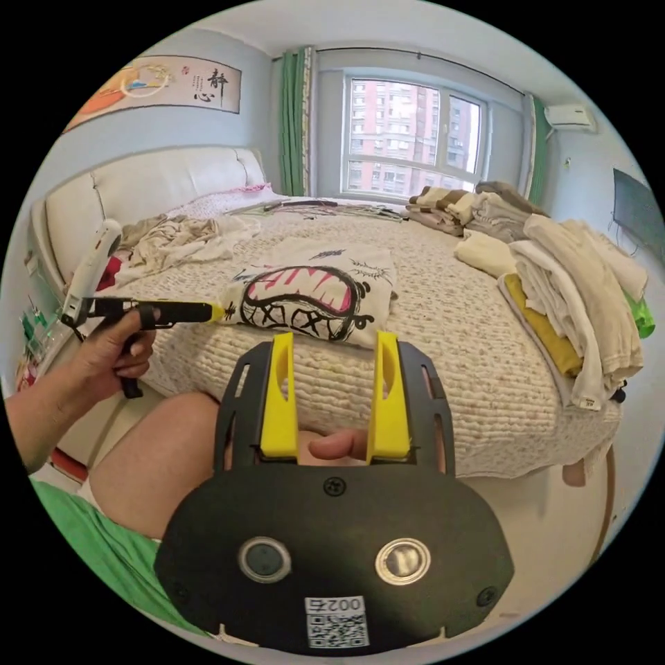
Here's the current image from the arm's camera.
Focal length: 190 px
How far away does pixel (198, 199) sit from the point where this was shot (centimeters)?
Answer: 110.3
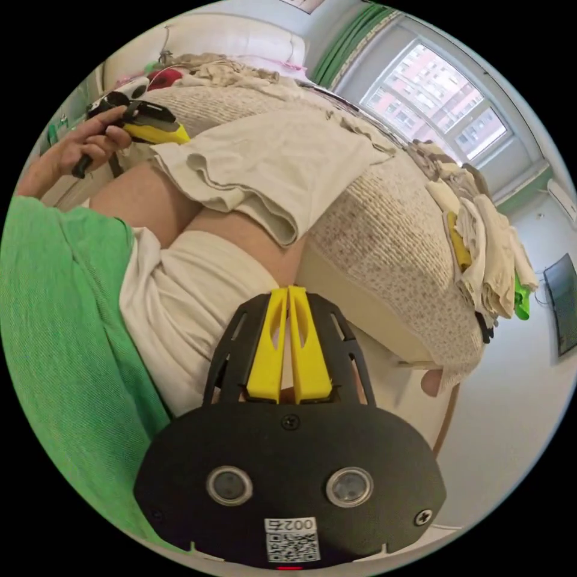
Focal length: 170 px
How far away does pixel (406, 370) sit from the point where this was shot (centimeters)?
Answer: 107.4
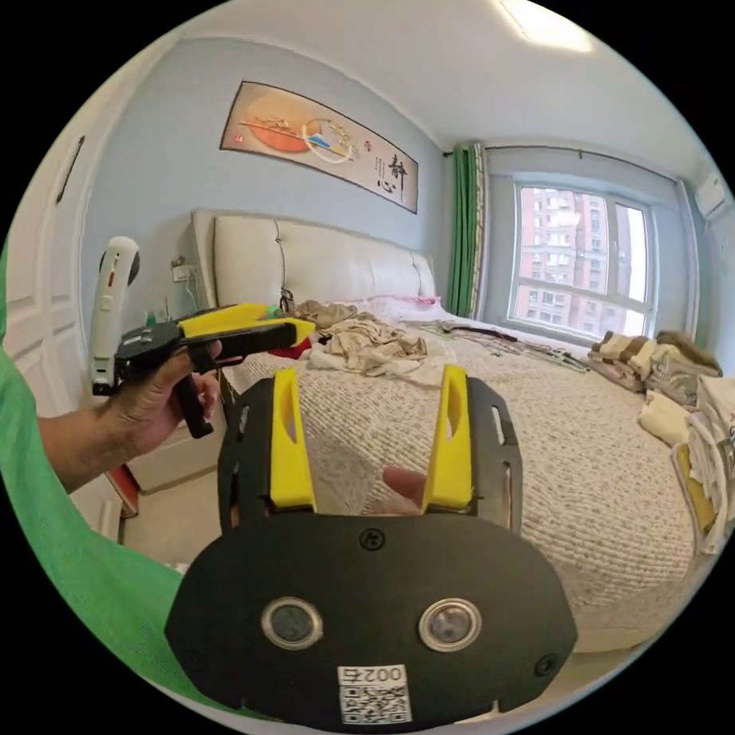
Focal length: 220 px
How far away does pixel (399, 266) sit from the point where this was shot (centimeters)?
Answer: 206.6
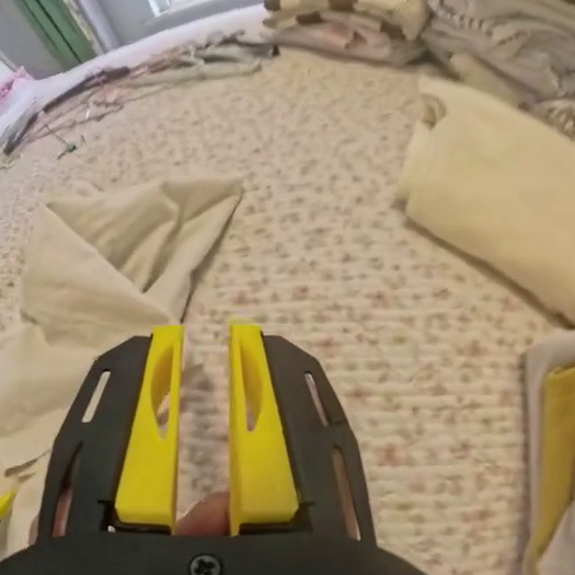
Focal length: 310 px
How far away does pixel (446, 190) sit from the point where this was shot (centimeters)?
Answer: 30.3
